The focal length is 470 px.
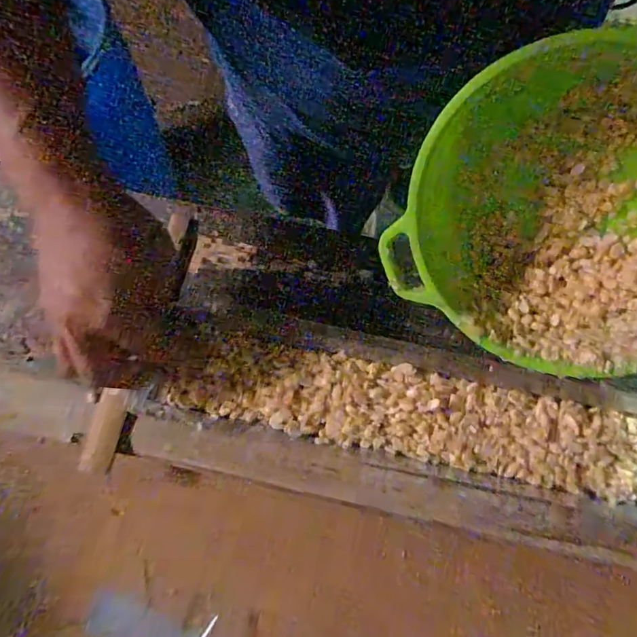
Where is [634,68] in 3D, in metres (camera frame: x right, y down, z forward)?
(0.204, -0.161, 0.264)

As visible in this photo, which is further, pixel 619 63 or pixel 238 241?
pixel 238 241

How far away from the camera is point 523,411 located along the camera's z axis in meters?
0.348

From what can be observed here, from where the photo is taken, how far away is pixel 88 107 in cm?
34.7

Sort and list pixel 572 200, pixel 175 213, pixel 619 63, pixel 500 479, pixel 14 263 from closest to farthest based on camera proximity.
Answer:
pixel 619 63
pixel 572 200
pixel 500 479
pixel 175 213
pixel 14 263

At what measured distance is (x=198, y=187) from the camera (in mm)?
401

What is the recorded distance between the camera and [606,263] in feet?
1.084

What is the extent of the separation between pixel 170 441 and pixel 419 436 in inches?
8.23

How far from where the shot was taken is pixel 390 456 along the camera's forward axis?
0.366m

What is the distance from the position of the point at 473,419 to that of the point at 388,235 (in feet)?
0.504

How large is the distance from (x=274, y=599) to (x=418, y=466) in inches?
7.79

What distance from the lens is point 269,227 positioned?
1.380 feet

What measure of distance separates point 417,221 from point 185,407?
22.7 cm

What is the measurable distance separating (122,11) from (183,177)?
0.124 metres

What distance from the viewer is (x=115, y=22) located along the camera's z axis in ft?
1.084

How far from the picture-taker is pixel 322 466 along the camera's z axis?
393 millimetres

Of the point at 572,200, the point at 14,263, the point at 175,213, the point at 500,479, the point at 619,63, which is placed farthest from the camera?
the point at 14,263

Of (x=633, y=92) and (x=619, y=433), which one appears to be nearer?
(x=633, y=92)

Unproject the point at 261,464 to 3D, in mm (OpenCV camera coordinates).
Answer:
(-44, 117, 416)

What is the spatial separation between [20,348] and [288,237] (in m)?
0.254

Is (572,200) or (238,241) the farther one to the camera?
(238,241)

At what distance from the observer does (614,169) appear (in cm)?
30.5

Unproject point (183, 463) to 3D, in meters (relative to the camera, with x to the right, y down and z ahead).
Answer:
(-0.110, 0.118, 0.434)
